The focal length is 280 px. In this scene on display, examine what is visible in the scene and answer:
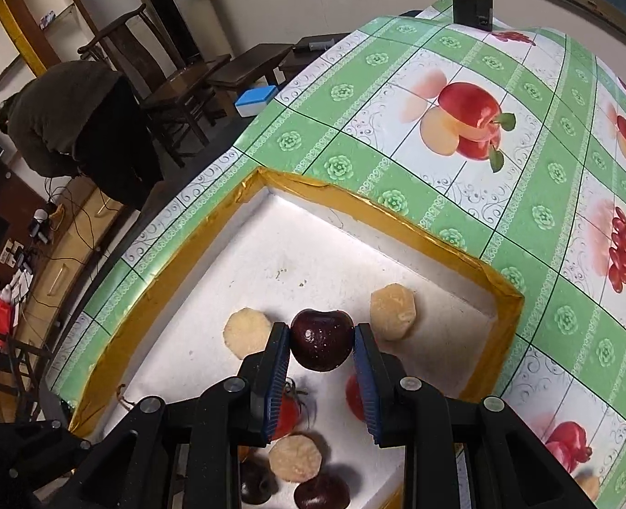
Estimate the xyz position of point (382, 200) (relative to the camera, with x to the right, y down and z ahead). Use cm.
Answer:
(4.9, -3.8, 19.3)

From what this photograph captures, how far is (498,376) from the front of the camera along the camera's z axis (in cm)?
9.8

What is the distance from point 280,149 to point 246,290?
0.117m

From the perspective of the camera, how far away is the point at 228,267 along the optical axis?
19.4cm

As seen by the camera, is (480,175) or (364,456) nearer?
(364,456)

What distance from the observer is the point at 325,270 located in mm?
179

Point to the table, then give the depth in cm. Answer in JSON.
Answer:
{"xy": [450, 162], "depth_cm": 18.8}

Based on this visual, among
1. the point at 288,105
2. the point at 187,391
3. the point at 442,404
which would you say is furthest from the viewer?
the point at 288,105

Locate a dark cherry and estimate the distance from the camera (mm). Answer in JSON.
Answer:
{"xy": [322, 346], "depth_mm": 111}

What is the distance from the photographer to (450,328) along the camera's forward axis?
0.485ft

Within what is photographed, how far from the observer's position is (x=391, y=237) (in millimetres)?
153

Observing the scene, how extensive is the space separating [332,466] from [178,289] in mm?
151

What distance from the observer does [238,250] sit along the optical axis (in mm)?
198

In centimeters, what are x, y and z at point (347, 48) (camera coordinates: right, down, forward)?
(3.5, -21.4, 23.4)

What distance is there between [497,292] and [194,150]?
5.392 ft

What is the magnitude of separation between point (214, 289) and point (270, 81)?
4.749 feet

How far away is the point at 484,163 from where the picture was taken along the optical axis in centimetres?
18.2

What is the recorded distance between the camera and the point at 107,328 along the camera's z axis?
0.185m

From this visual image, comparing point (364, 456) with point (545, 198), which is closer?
point (364, 456)
